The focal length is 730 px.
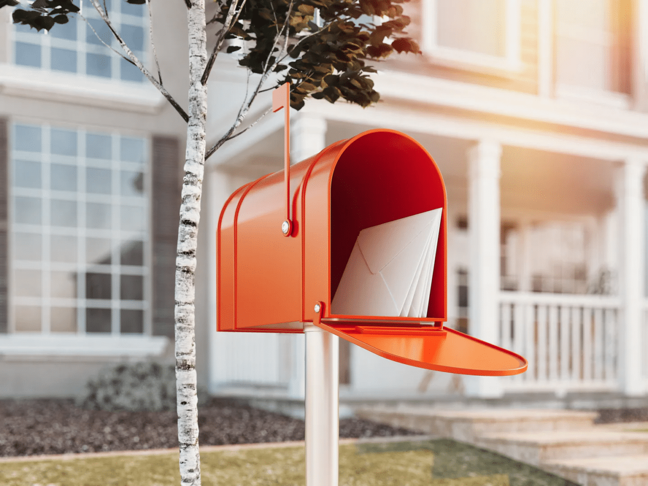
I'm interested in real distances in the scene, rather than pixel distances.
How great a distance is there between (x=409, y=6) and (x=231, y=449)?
14.7 ft

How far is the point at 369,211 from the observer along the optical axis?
2195 mm

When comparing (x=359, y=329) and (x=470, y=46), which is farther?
(x=470, y=46)

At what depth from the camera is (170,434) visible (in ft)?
17.7

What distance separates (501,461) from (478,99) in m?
3.52

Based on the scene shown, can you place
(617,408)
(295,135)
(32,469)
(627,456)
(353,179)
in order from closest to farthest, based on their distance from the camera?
(353,179), (32,469), (627,456), (295,135), (617,408)

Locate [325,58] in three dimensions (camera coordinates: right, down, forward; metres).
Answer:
(0.01, -0.64, 2.55)

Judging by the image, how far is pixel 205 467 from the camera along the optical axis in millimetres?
4258

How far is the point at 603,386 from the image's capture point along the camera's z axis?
7508 millimetres

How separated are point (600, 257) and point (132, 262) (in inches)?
252

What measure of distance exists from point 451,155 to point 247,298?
6.02m

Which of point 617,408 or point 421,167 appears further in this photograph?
point 617,408

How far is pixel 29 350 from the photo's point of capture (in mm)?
7703

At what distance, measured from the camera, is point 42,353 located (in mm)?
7754

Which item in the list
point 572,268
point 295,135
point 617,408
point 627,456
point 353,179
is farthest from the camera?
point 572,268

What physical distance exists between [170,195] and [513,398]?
4.42 metres

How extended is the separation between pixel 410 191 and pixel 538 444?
10.3ft

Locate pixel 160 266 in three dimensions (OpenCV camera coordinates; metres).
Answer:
(-1.84, 0.26, 8.19)

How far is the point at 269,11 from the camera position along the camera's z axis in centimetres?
265

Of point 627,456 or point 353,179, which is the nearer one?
point 353,179

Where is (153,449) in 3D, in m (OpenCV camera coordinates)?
(-1.15, 1.39, 4.91)

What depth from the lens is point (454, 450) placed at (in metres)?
5.02

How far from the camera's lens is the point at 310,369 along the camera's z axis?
1875mm
